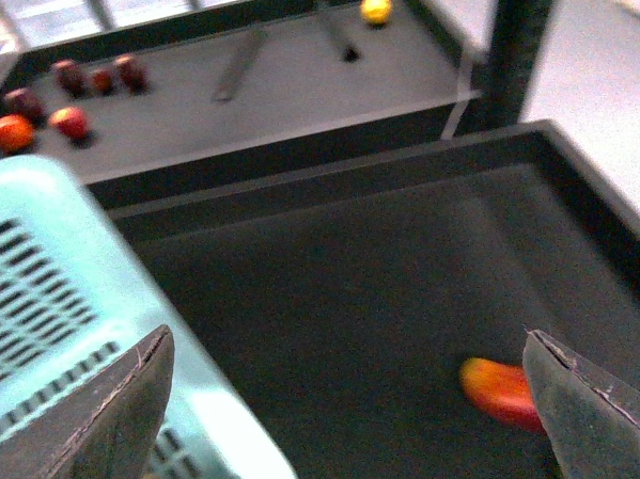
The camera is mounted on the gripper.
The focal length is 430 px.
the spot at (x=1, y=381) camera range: 13.6 inches
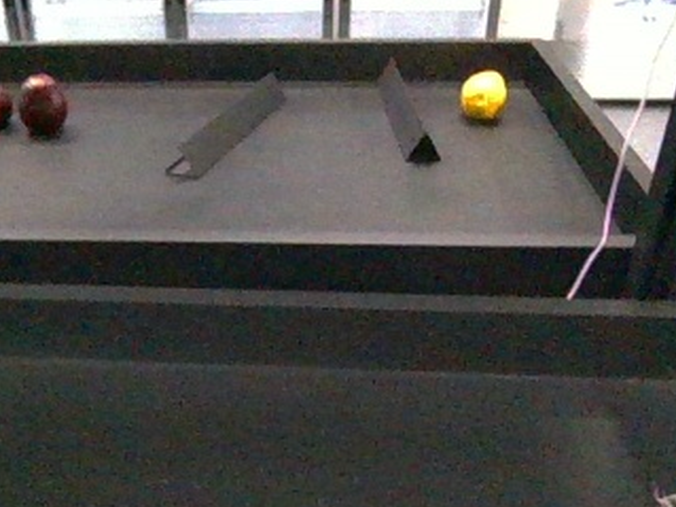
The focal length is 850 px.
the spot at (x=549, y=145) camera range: 51.5 inches
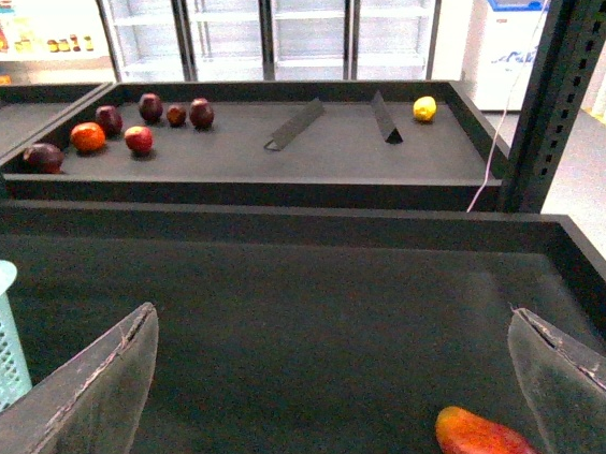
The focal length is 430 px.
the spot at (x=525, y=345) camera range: 3.8 inches
